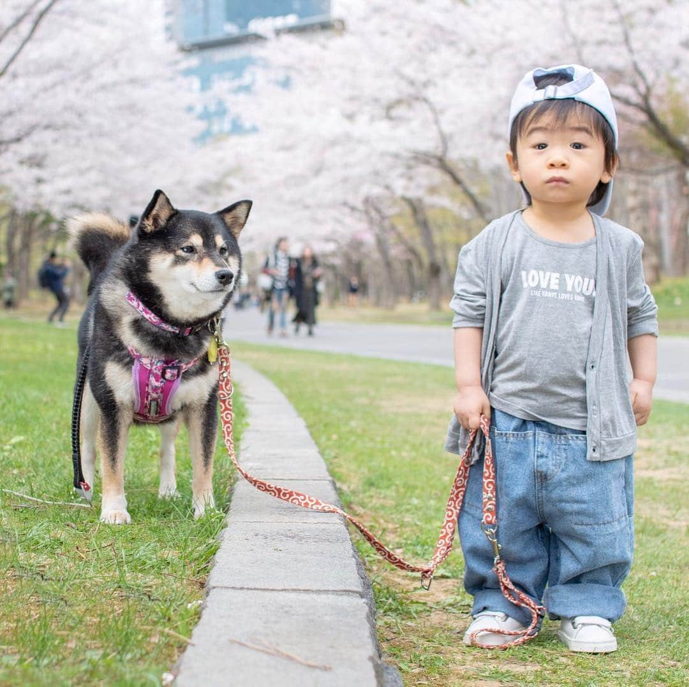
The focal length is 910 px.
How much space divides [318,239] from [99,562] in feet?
133

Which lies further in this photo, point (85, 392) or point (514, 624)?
point (85, 392)

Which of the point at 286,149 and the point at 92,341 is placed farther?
the point at 286,149

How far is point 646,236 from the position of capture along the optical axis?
92.7 feet

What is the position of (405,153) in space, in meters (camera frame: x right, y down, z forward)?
(1.60, -5.00, 23.84)

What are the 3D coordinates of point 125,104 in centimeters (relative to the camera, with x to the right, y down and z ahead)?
(-643, -701, 2664)

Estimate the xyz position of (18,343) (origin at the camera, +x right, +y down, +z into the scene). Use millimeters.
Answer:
(-4658, -5, 12953)

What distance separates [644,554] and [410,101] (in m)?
22.6

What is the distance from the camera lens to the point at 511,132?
10.0ft

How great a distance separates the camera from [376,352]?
1526 cm

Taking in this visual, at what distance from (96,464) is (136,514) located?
1186 millimetres

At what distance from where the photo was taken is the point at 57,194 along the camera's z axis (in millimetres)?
27094

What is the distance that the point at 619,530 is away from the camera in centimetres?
292

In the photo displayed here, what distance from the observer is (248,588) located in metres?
2.52

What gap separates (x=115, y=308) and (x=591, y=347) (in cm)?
181

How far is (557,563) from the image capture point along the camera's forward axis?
3090 millimetres

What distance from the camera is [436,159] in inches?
954

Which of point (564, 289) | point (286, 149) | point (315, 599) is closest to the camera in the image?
point (315, 599)

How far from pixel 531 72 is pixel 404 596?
2.02m

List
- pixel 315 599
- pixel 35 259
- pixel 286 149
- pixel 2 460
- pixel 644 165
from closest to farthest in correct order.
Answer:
pixel 315 599 → pixel 2 460 → pixel 644 165 → pixel 286 149 → pixel 35 259

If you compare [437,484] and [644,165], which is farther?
[644,165]

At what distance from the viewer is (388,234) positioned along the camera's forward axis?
39.8 metres

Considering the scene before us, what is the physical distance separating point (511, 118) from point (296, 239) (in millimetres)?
38287
